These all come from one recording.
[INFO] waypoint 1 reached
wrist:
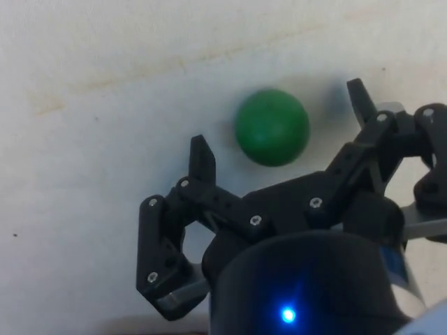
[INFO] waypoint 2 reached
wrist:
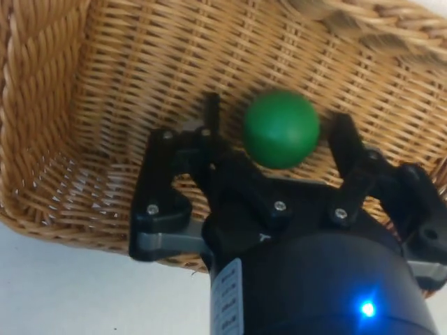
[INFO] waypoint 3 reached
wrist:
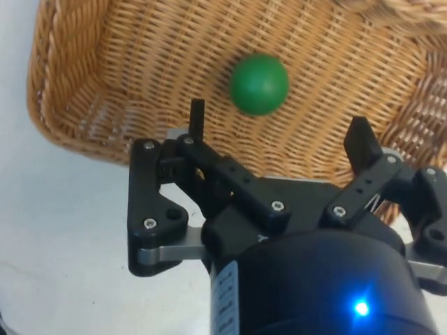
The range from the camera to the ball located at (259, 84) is 29.5 centimeters.
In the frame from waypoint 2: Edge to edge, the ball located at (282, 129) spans 4.2 centimeters.
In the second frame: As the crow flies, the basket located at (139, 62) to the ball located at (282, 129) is 8.6 centimeters.
